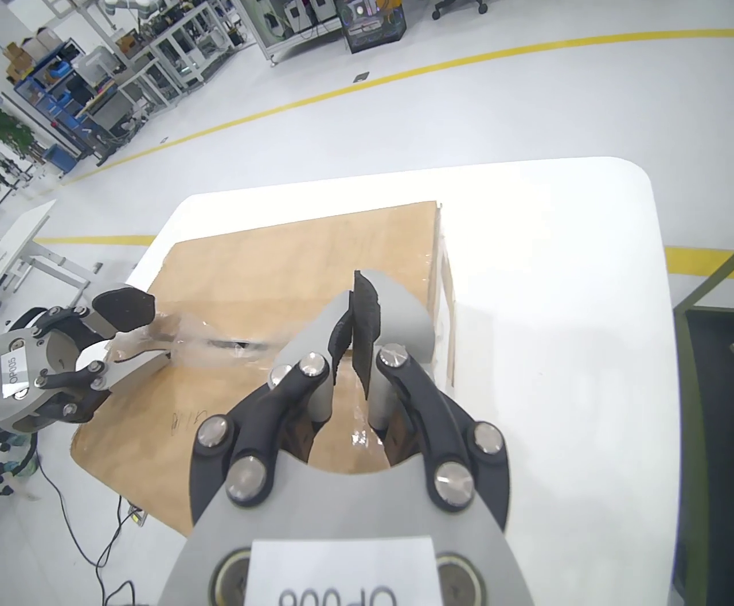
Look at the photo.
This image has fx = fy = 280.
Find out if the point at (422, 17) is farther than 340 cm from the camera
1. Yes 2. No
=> 2
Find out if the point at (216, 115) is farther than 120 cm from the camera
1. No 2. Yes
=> 2
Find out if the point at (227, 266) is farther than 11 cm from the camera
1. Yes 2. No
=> 1
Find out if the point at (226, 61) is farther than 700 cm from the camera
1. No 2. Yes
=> 1
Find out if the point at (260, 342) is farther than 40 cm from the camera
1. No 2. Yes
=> 1
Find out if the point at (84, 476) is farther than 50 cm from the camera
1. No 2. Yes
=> 2
